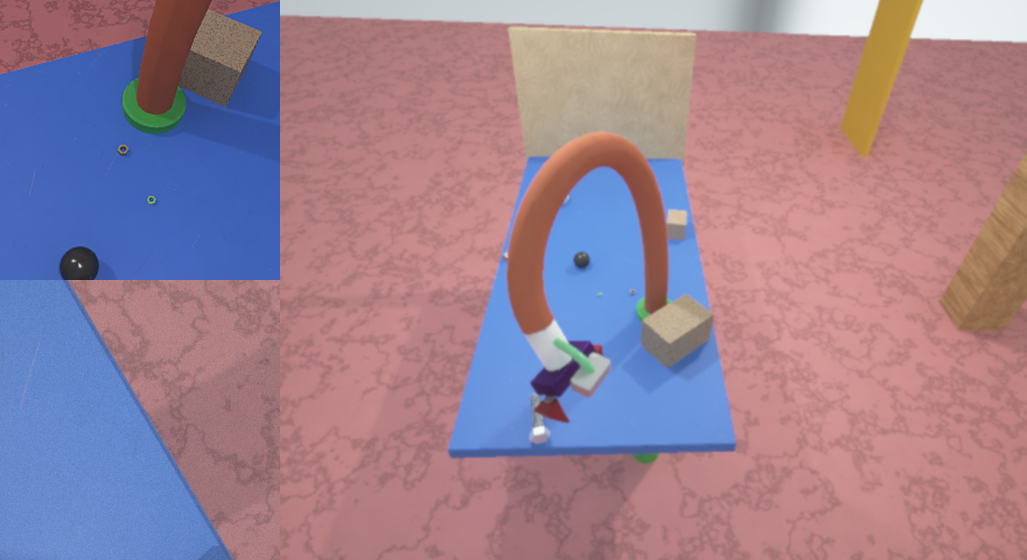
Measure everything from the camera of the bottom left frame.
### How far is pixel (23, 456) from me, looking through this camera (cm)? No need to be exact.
21 cm.

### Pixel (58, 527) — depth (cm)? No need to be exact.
It's about 21 cm away.

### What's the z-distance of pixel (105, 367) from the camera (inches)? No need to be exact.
It's roughly 8 in from the lens.

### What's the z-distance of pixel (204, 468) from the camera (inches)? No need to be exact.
Roughly 32 in.

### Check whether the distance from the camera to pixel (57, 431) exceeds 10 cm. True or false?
True.

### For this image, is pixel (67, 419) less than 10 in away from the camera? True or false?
True.

